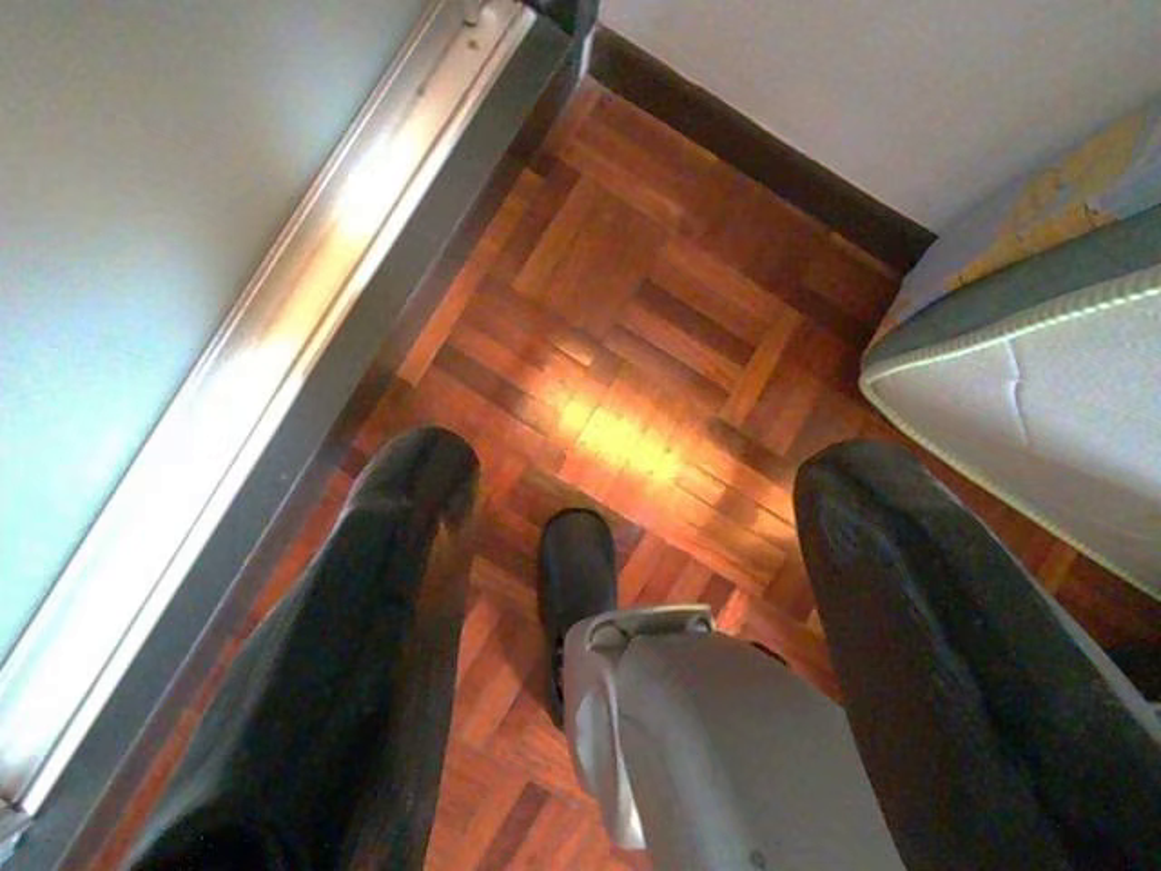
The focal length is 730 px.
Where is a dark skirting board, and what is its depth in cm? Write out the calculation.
Pixel: (762, 153)
Endpoints: (743, 172), (768, 132)
Apparent size = sqrt((768 - 743)**2 + (172 - 132)**2) = 47 px
Actual size ~ 4.1 cm
Distance from the camera = focal length * actual size / apparent size = 730 * 4.1 / 47 = 63.7 cm
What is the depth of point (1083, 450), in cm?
50.8
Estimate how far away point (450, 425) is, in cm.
65.9
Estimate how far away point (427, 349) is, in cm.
65.7
